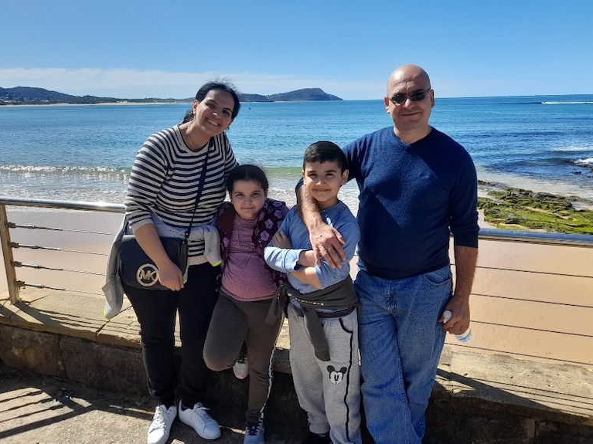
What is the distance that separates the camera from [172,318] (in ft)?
9.33

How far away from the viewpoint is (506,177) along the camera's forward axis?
2091cm

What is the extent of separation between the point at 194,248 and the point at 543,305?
556 cm

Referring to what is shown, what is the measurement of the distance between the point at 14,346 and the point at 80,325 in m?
0.60

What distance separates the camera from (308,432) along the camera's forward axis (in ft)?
9.49

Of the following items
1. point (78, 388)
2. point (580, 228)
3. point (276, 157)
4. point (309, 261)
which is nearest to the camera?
point (309, 261)

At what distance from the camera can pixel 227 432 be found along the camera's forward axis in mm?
2900

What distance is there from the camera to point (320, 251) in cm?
219

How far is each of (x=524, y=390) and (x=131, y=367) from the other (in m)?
2.44

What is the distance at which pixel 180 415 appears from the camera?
291cm

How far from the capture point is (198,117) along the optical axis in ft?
8.32

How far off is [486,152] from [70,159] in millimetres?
25478

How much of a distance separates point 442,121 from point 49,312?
6271 cm

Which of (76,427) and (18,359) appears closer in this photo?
(76,427)

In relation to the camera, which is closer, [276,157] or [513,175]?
[513,175]

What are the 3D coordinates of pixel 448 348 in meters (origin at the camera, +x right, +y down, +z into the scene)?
(1.03, 0.86, 3.27)

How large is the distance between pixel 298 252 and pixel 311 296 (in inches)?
9.3

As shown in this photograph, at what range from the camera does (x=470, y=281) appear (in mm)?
2369

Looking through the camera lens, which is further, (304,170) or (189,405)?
(189,405)

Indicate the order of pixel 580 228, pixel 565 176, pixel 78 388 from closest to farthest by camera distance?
pixel 78 388
pixel 580 228
pixel 565 176

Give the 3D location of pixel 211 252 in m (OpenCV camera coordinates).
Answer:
(-0.47, 0.17, 2.62)

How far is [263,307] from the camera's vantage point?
2.60 m

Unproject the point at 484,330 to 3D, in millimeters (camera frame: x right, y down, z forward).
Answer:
(2266, 1306, 5840)
